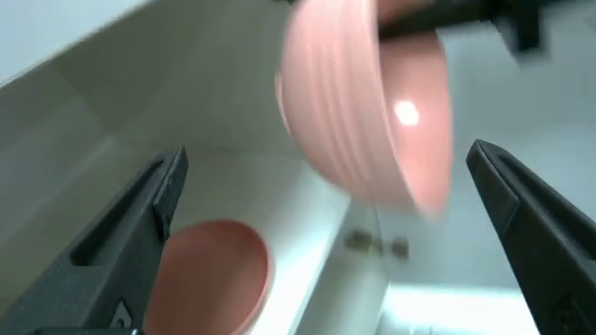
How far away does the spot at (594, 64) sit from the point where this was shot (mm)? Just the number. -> 319
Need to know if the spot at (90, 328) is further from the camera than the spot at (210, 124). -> No
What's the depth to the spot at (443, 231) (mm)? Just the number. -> 483
